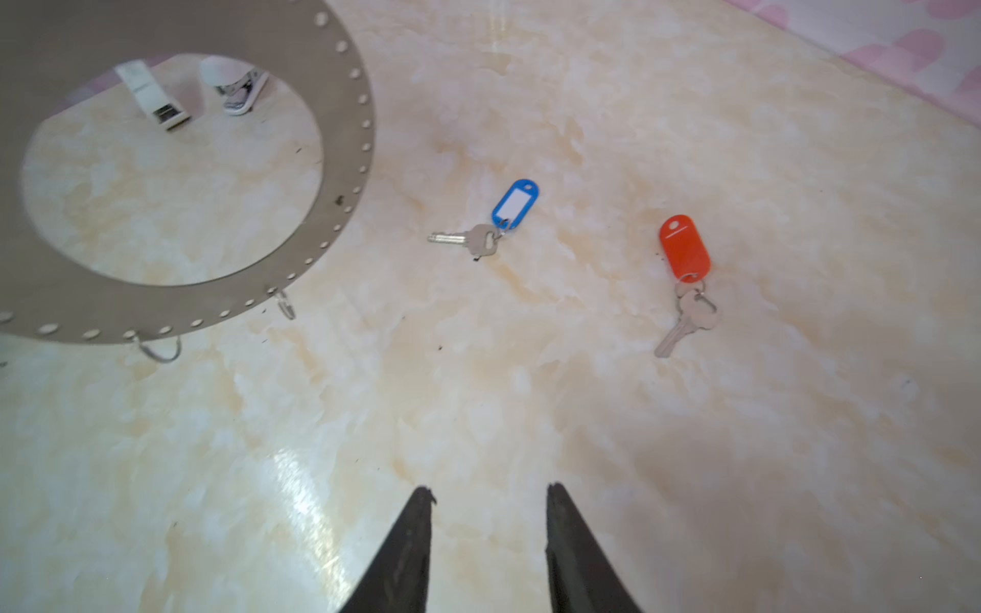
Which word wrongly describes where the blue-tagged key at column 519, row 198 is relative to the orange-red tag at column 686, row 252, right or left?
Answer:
right
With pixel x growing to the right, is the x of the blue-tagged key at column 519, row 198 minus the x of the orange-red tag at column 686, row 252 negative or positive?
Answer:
negative
